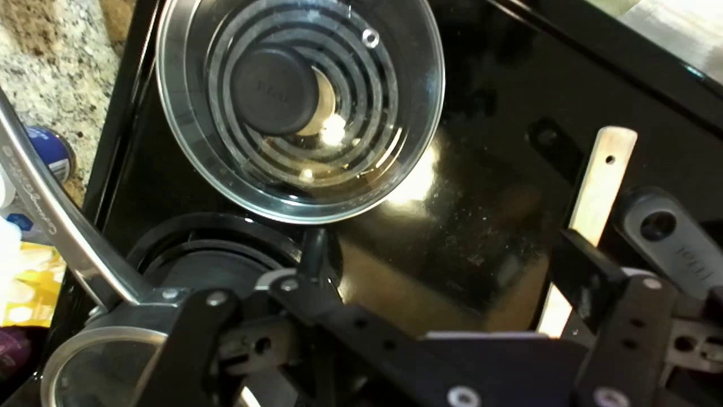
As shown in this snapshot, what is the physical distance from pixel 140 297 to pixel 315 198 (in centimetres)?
14.7

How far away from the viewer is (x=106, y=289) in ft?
0.943

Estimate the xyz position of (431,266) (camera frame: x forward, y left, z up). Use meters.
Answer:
(0.364, -0.060, -0.054)

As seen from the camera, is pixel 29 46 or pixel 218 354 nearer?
pixel 218 354

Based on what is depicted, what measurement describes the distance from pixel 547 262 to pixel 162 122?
34.3cm

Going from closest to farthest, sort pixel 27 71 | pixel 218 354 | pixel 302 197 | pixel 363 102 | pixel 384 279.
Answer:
pixel 218 354 → pixel 363 102 → pixel 302 197 → pixel 384 279 → pixel 27 71

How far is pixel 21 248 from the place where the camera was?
16.27 inches

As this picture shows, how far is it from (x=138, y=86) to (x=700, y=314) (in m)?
0.377

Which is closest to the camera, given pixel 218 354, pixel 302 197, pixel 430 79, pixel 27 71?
pixel 218 354

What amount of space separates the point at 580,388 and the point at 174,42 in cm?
32.9

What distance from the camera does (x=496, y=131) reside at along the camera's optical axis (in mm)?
314

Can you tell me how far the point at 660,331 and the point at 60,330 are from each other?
520mm

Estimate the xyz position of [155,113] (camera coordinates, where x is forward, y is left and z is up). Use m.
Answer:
(0.347, 0.174, 0.077)

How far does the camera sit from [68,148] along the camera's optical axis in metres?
0.428

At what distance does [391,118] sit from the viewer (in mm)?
310

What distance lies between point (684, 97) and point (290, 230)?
0.314 meters

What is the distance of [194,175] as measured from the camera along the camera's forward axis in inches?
14.33

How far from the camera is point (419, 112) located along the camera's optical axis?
0.990 feet

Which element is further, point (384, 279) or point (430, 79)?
point (384, 279)

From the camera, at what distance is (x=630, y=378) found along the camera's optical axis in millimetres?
74

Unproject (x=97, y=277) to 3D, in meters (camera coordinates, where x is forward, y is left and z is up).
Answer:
(0.282, 0.181, -0.050)

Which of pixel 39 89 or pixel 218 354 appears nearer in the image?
pixel 218 354

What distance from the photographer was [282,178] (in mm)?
340
